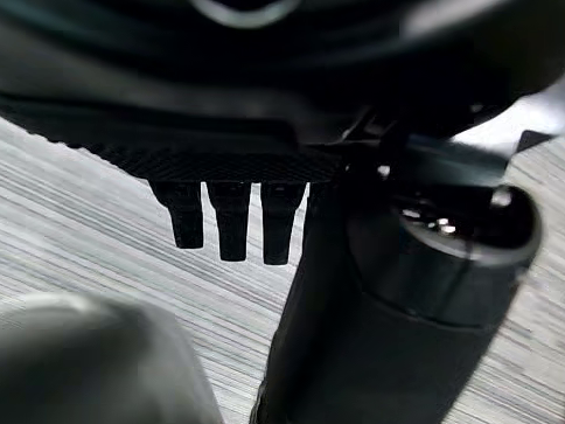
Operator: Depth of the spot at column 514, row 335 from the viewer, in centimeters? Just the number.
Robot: 72
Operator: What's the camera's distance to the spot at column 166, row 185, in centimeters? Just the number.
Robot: 11
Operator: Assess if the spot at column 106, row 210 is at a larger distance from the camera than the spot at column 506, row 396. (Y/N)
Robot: N.
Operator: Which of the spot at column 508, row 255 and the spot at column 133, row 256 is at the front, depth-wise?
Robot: spot at column 508, row 255
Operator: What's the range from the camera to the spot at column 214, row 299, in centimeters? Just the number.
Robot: 52
